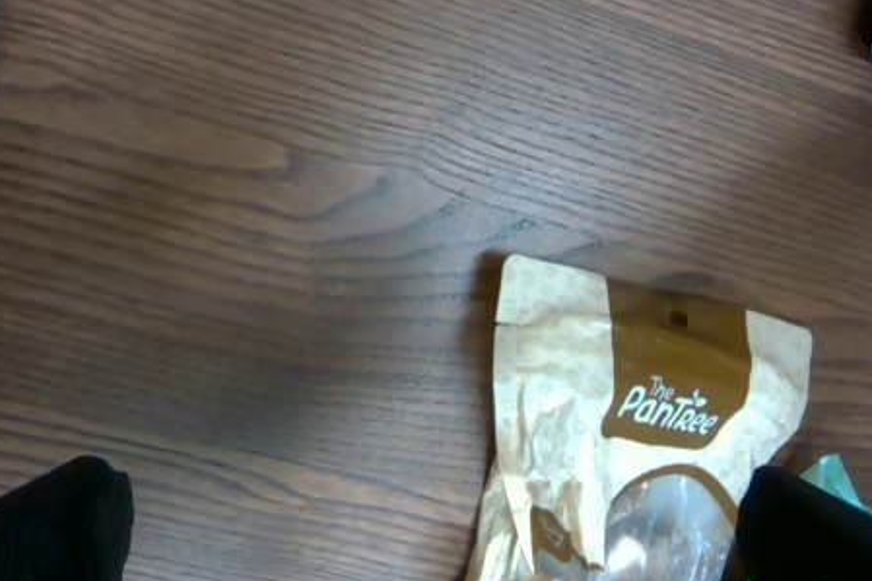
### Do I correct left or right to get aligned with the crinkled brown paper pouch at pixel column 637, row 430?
Right.

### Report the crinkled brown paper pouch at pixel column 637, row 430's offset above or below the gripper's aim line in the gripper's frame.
8.8 cm down.

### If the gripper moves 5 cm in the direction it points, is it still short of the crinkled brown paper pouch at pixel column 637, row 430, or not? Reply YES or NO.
YES.

